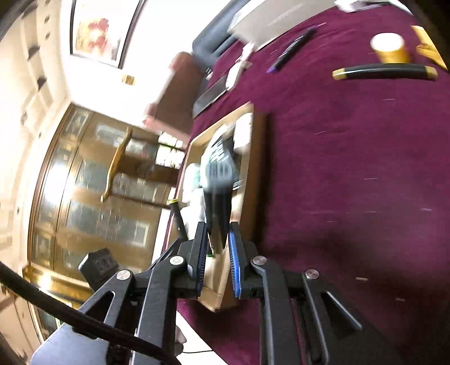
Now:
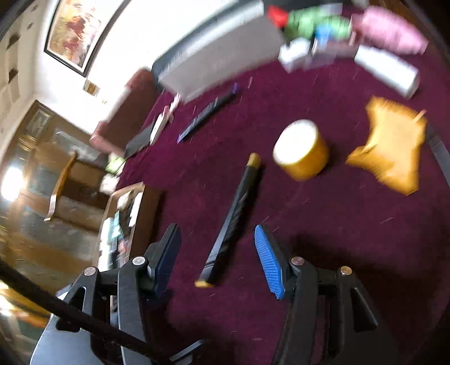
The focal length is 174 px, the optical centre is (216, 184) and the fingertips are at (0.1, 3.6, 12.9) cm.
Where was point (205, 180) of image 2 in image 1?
[317, 87]
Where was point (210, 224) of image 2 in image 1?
[342, 117]
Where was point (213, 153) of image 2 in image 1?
[316, 68]
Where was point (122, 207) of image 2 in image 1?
[226, 133]
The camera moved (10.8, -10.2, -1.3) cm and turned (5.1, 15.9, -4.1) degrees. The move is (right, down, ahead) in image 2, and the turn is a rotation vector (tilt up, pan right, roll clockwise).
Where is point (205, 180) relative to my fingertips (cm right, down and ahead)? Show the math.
Match in image 1: (317, 87)
Lens distortion: too large to triangulate
Depth ≈ 23.5 cm
Right of the camera = (x − centre x) × depth ÷ focal length = (205 − 216) × 23.5 ÷ 174 = -1.5 cm
Down from the camera = (y − centre y) × depth ÷ focal length = (180 − 184) × 23.5 ÷ 174 = -0.5 cm
From the fingertips = (right, down, depth) − fingertips = (-1.5, -0.5, 23.5) − (0.1, 3.6, 12.9) = (-1.6, -4.1, 10.6) cm
Between the fingers? no
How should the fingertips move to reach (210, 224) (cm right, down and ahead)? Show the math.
Match in image 1: (342, 117)
Lens distortion: too large to triangulate
Depth ≈ 19.7 cm
Right of the camera = (x − centre x) × depth ÷ focal length = (210 − 216) × 19.7 ÷ 174 = -0.7 cm
Down from the camera = (y − centre y) × depth ÷ focal length = (224 − 184) × 19.7 ÷ 174 = 4.5 cm
From the fingertips = (right, down, depth) − fingertips = (-0.7, 4.5, 19.7) − (0.1, 3.6, 12.9) = (-0.8, 0.9, 6.8) cm
Between the fingers? no
